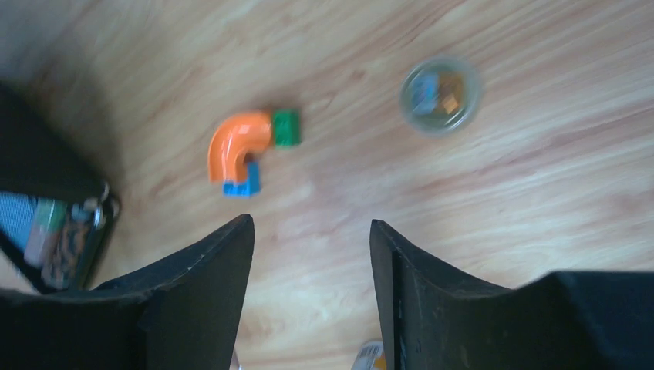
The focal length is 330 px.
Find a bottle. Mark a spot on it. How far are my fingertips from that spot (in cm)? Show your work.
Where the fingertips would meet: at (310, 223), depth ≈ 14.9 cm
Bottle: at (51, 230), depth ≈ 42.9 cm
Ahead = object depth - fingertip depth = 42.9 - 14.9 = 28.0 cm
Right of the fingertips ≈ -35.1 cm
Down from the fingertips ≈ 4.5 cm
Total distance = √(ahead² + right² + down²) = √(28.0² + (-35.1)² + 4.5²) = 45.1 cm
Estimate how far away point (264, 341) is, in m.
0.382
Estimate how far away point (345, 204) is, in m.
0.310
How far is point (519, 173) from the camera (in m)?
0.251
